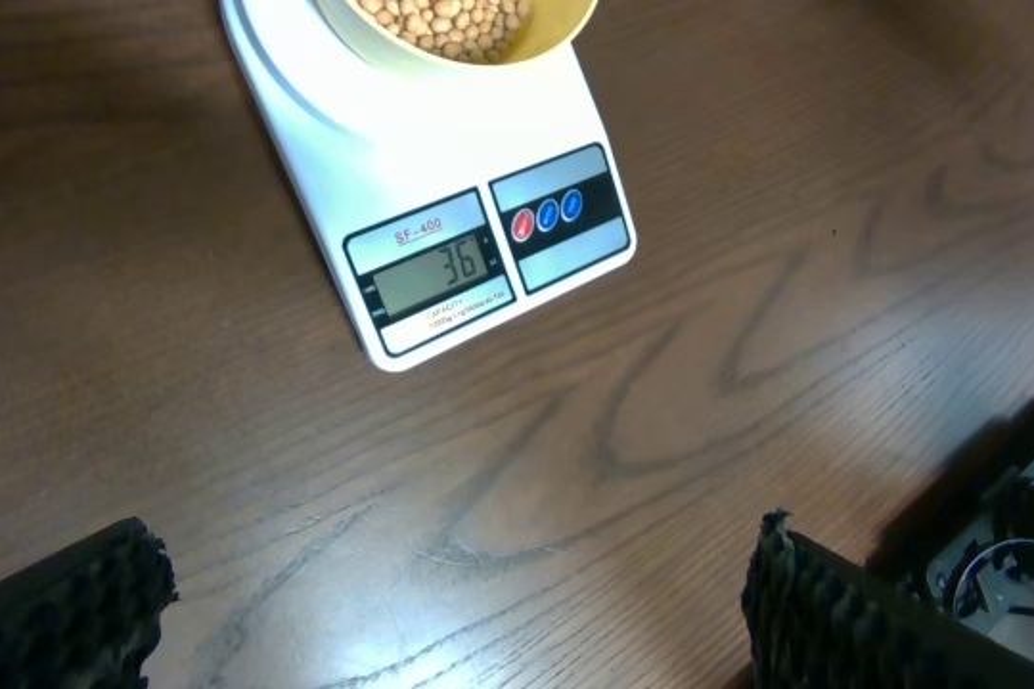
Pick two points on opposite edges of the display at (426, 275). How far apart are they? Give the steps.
Actual span: about 5.0 cm
Edges: (381, 295), (482, 252)
Span in the image = sqrt((482 - 381)^2 + (295 - 252)^2) = 110 px
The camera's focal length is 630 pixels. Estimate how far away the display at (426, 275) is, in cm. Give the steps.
Distance from the camera = focal length * actual span / span in the image = 630 * 5.0 / 110 = 28.6 cm
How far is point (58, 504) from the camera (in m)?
0.230
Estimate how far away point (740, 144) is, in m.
0.370
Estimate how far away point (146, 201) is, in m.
0.247
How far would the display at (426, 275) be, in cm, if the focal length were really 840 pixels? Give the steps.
Distance from the camera = focal length * actual span / span in the image = 840 * 5.0 / 110 = 38.2 cm
